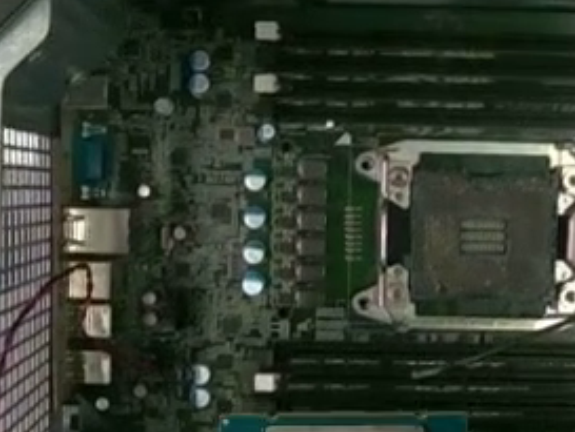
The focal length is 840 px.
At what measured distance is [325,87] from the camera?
334 mm

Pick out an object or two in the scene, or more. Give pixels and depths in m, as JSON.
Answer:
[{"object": "open socket", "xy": [477, 237], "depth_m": 0.336}]

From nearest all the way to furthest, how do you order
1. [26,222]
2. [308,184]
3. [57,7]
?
[57,7], [26,222], [308,184]

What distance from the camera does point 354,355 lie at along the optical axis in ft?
1.111

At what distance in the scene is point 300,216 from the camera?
1.092 feet

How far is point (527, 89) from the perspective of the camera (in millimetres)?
334

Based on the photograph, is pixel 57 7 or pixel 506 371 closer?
pixel 57 7

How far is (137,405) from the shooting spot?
341 millimetres

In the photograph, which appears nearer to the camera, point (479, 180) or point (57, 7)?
point (57, 7)

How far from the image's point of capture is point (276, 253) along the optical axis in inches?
13.32

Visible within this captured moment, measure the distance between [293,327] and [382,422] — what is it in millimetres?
188

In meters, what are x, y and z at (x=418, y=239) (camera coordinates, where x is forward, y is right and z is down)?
(0.336, 0.053, 0.009)

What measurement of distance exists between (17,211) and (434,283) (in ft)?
0.539

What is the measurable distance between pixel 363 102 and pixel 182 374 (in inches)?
5.21

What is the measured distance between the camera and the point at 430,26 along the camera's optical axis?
335mm

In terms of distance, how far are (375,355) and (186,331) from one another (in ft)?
0.255

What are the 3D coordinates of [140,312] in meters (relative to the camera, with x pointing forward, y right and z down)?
(0.338, -0.060, 0.039)

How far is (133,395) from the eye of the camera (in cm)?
33.5
